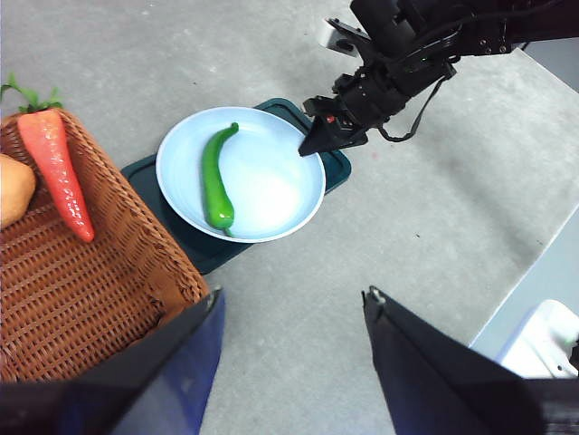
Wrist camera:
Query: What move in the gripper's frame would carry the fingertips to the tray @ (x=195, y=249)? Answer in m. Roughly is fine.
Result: Measured from the fingertips in the end effector's frame, the tray @ (x=195, y=249) lies 0.11 metres to the left, 0.12 metres down and 0.30 metres forward.
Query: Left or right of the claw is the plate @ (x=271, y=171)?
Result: Left, that's it.
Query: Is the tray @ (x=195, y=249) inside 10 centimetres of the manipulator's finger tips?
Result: nope
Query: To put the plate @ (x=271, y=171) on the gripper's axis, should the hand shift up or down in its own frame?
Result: In the tool frame, the vertical direction toward the plate @ (x=271, y=171) is down.
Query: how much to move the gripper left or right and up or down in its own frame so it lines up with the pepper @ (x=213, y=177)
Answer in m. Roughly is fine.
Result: The gripper should go 0.10 metres to the left and 0.05 metres down.
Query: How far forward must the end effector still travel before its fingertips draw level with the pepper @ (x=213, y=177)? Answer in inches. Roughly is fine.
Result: 14 inches forward.
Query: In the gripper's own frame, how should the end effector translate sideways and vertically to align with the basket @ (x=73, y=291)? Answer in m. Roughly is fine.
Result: Aligning the claw with the basket @ (x=73, y=291) in gripper coordinates takes 0.22 metres to the left and 0.14 metres down.
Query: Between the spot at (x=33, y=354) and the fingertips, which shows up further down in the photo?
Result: The spot at (x=33, y=354) is further down in the photo.
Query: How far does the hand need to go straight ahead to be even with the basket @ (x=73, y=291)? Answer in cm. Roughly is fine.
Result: Estimated 24 centimetres.
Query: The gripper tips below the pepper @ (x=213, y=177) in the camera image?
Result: Yep.
